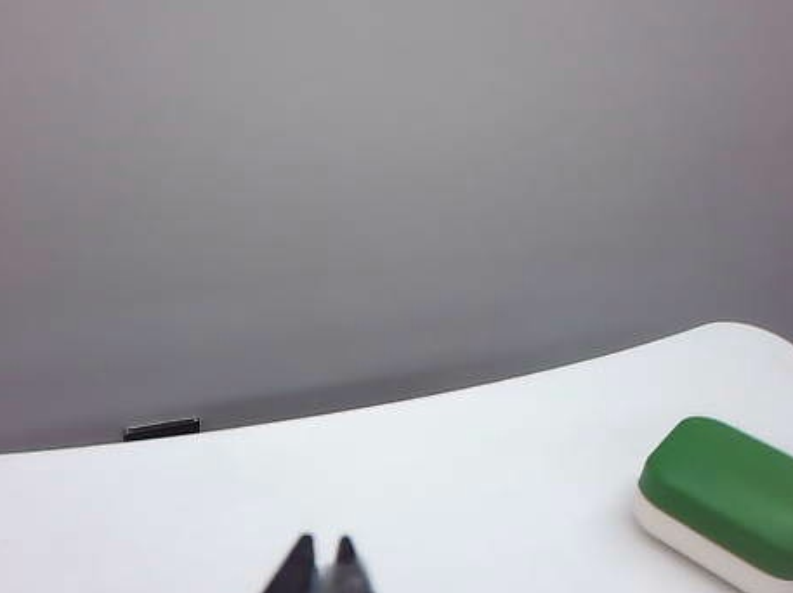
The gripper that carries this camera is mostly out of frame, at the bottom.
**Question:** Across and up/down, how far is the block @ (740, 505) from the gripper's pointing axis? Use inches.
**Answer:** 7.9 to the right / 10.4 down

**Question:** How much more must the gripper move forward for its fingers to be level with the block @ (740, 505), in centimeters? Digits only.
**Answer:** 25.8

